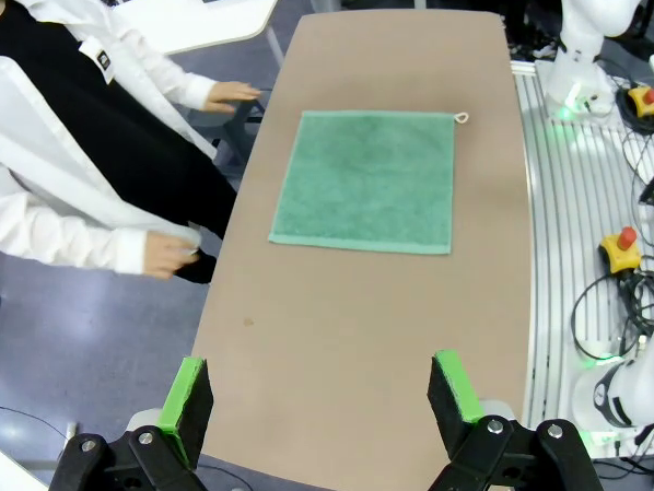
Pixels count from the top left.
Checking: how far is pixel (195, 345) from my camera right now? about 28.2 inches
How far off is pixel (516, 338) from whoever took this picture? about 23.5 inches
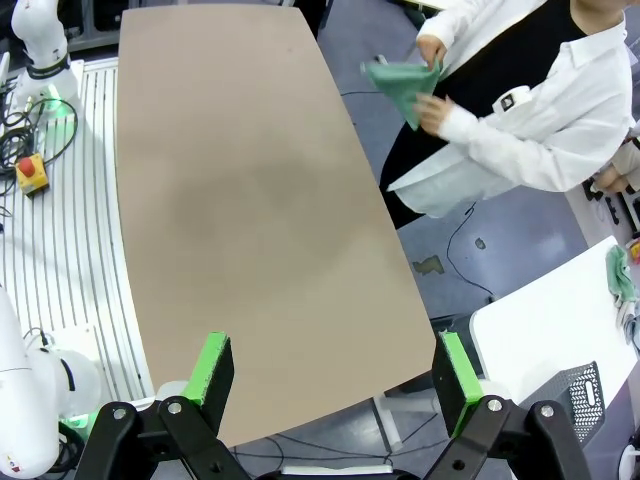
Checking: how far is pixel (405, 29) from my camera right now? about 114.3 inches
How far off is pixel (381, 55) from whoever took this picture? about 101.1 inches
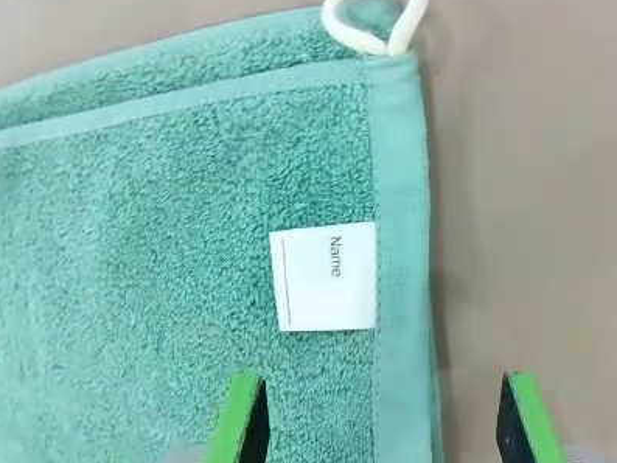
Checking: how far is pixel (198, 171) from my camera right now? about 7.4 inches
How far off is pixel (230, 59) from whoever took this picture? about 7.0 inches
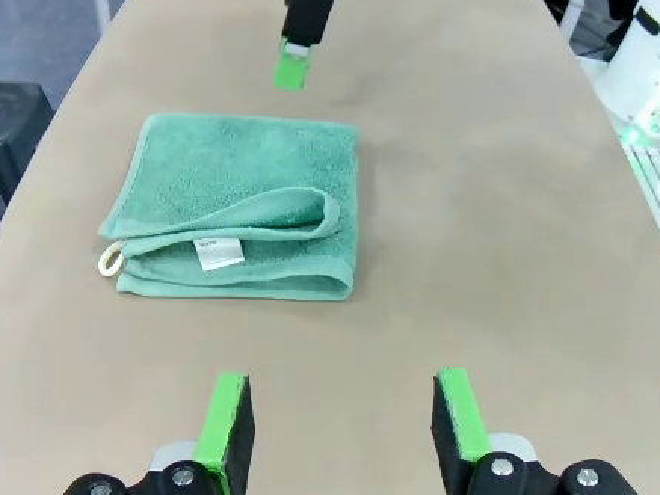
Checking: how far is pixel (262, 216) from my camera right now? about 15.7 inches
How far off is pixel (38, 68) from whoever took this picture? about 78.0 inches
